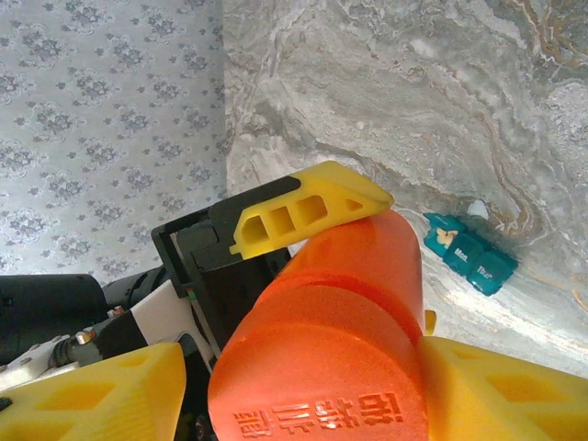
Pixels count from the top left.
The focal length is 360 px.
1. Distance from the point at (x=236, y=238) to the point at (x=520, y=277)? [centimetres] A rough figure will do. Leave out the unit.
31
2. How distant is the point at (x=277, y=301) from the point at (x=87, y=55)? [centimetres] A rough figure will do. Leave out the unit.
70
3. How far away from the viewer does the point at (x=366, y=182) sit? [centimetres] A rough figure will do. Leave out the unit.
15
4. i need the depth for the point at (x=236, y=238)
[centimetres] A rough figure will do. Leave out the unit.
14
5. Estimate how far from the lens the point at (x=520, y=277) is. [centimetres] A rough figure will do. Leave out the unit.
34
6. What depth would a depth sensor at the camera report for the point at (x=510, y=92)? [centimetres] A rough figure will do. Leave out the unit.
32
